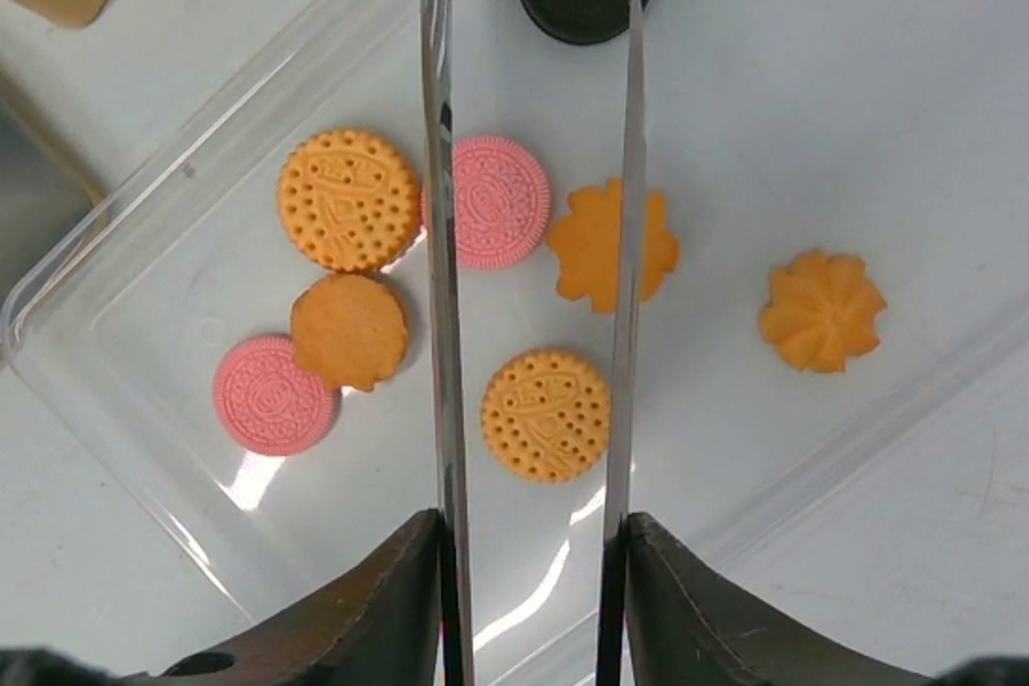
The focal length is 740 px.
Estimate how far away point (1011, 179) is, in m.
0.253
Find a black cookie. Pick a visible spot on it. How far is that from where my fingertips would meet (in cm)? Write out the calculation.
Where the fingertips would meet: at (532, 528), depth ≈ 14.9 cm
Black cookie: at (581, 16), depth ≈ 23.9 cm
Forward = object depth − fingertip depth = 23.9 − 14.9 = 9.0 cm
Right of the fingertips ≈ 1.5 cm
Down from the fingertips ≈ -15.7 cm
Distance = √(forward² + right² + down²) = √(9.0² + 1.5² + (-15.7)²) = 18.2 cm
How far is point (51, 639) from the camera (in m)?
0.302
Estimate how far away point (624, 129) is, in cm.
25.3
